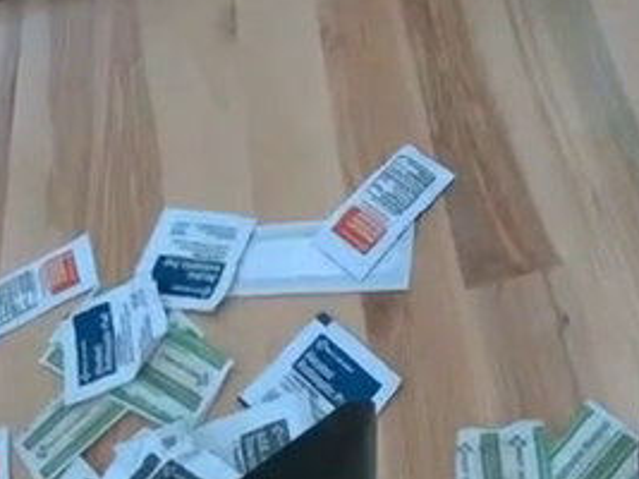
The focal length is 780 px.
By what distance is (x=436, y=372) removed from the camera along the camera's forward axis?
29.8 centimetres

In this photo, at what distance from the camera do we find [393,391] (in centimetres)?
30.0

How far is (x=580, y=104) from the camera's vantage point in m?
0.33

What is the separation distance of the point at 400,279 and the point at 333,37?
0.481 ft

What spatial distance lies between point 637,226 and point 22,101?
338mm

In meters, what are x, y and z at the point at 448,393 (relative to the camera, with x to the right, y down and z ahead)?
(0.050, 0.059, 0.292)

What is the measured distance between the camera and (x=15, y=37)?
1.616 feet

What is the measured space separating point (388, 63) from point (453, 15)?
0.131ft

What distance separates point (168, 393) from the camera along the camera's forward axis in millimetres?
333

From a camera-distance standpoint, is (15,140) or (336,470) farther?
(15,140)

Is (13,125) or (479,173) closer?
(479,173)

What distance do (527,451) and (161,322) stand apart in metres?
0.17

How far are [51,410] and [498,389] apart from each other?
0.20 metres

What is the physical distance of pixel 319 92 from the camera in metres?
0.39

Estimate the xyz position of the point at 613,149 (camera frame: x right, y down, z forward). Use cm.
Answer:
(12.5, -3.8, 31.8)

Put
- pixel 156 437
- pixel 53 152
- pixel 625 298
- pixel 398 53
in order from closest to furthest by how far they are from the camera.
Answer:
pixel 625 298 → pixel 156 437 → pixel 398 53 → pixel 53 152

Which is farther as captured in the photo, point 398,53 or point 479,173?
point 398,53

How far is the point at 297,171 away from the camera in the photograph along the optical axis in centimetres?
37.1

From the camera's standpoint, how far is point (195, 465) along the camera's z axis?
0.30m

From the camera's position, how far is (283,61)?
40.9cm

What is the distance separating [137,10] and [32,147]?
0.320ft

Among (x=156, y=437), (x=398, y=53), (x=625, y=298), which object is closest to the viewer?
(x=625, y=298)

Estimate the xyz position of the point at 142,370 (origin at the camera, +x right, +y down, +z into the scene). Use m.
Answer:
(-0.074, 0.056, 0.344)
